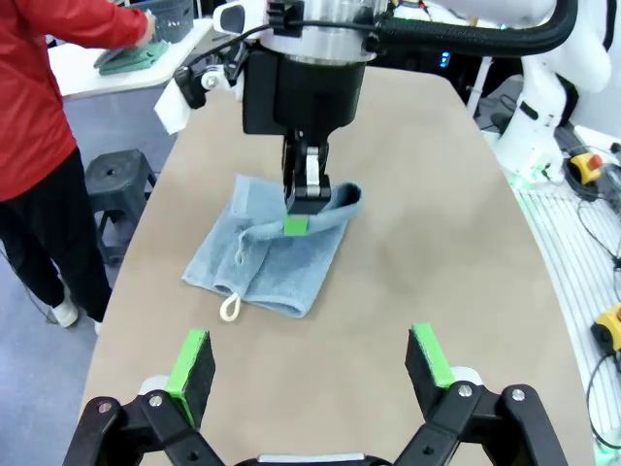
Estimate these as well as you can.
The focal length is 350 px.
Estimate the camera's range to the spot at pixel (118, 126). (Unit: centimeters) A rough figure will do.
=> 222 centimeters
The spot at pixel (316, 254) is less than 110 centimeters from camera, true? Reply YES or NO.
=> YES
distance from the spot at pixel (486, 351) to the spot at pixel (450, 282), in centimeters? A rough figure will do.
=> 10 centimeters
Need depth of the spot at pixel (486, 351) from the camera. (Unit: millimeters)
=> 362 millimeters
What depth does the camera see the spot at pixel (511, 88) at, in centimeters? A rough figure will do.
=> 267 centimeters
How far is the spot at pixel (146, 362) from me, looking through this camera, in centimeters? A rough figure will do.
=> 34 centimeters
